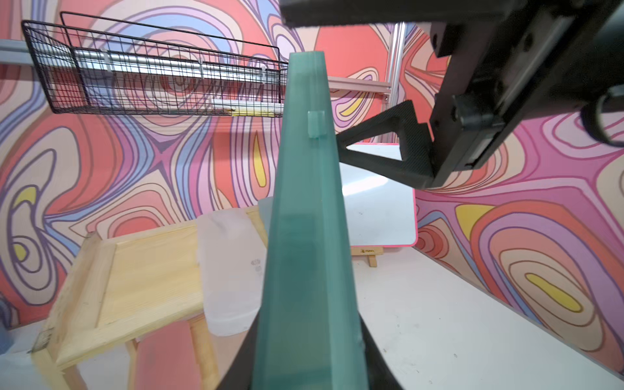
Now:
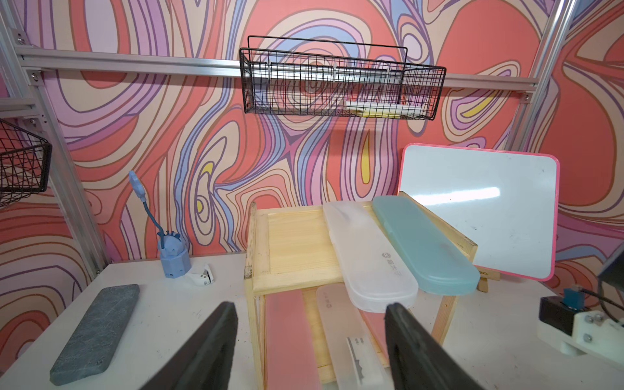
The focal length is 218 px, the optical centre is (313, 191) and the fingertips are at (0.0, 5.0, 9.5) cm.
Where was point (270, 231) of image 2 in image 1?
[114, 266]
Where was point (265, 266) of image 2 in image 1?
[89, 318]
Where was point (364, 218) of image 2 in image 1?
[243, 224]
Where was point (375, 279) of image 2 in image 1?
[239, 295]
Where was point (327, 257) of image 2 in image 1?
[194, 281]
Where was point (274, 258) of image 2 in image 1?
[110, 302]
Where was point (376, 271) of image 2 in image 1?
[240, 284]
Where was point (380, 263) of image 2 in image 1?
[248, 272]
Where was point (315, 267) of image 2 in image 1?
[173, 298]
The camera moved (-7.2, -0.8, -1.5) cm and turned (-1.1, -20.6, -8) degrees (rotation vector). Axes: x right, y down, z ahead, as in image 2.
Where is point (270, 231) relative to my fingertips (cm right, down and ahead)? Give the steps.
Same point in image 1: (114, 266)
Lens distortion: small
With the camera's turn undone = (114, 266) rotated by (1.1, 20.6, 8) degrees = (220, 229)
Parallax in x = 220 - 270 = -50 px
Pixels from centre = 220 - 313 = -93 px
Depth = (focal length * move right - pixels from centre * move ahead) / parallax = (218 * (-7.2) - (-93) * (-1.5)) / (-50) = (-1569.6 - 139.5) / (-50) = -1709.1 / (-50) = 34.2 cm
Right of the camera ≈ -6.7 cm
Down from the camera ≈ 5.8 cm
From the fingertips = (right, down, depth) - fingertips = (-6.7, 5.8, 34.2) - (0.0, 5.0, 9.5) = (-6.7, 0.8, 24.7) cm
Is that point where the fingertips would close? no
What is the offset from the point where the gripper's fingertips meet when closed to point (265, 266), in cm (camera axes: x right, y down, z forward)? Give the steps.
Same point in image 1: (89, 318)
Lens distortion: small
With the camera's turn undone = (89, 318) rotated by (1.1, 20.6, 8) degrees = (201, 264)
Parallax in x = 201 - 265 = -64 px
Pixels from centre = 201 - 313 = -112 px
Depth = (focal length * move right - pixels from centre * move ahead) / parallax = (218 * (-7.2) - (-112) * (-1.5)) / (-64) = (-1569.6 - 168) / (-64) = -1737.6 / (-64) = 27.1 cm
Right of the camera ≈ -6.1 cm
Down from the camera ≈ 8.7 cm
From the fingertips = (right, down, depth) - fingertips = (-6.1, 8.7, 27.1) - (0.0, 5.0, 9.5) = (-6.1, 3.7, 17.6) cm
Is that point where the fingertips would close? no
